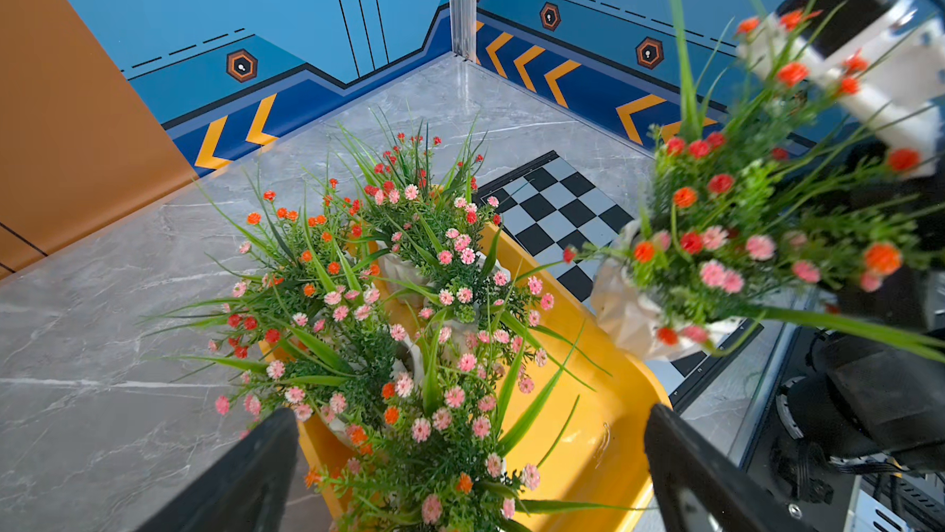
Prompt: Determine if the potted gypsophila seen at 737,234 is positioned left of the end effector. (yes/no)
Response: No

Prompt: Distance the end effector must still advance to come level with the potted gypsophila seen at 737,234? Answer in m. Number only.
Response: 0.086

